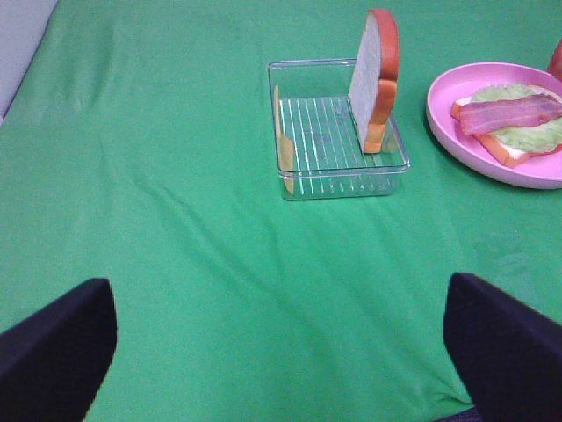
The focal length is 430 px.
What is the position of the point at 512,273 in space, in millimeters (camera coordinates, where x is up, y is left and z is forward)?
(-77, -218, 409)

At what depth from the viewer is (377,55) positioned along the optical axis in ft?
1.43

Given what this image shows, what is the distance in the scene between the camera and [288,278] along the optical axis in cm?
40.2

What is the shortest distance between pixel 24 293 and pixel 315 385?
0.874ft

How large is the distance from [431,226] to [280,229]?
154 mm

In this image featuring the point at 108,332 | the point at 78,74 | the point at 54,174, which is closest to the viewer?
the point at 108,332

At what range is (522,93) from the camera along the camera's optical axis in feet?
1.73

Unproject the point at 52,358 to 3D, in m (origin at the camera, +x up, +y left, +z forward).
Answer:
(-0.034, 0.046, 0.089)

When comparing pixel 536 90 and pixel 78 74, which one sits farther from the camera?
pixel 78 74

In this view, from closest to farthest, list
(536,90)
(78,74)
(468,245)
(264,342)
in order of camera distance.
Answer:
(264,342) < (468,245) < (536,90) < (78,74)

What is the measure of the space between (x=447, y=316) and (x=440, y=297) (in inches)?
11.64

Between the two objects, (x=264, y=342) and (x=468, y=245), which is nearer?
(x=264, y=342)

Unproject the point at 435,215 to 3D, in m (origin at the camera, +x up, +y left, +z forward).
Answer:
(-0.025, -0.161, 0.451)

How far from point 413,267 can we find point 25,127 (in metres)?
0.47

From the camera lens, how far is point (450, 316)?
0.386 feet

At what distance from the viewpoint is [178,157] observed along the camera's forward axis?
0.50 metres

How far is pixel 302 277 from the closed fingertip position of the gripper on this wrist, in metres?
0.29

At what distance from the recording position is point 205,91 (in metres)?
0.58

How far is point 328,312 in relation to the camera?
38.1 centimetres

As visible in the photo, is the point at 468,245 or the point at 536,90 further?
the point at 536,90

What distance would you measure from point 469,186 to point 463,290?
1.318 ft

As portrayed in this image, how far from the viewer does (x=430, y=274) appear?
0.41 metres

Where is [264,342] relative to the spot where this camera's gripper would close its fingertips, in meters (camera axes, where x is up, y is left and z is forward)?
(-0.094, 0.012, 0.242)

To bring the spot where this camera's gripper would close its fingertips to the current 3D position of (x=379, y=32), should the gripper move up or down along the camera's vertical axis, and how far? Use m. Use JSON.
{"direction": "up", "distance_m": 0.189}

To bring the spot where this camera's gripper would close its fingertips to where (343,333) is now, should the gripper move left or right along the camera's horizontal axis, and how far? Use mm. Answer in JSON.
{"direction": "right", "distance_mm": 55}

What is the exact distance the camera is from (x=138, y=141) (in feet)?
1.69

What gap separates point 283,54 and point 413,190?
0.963 ft
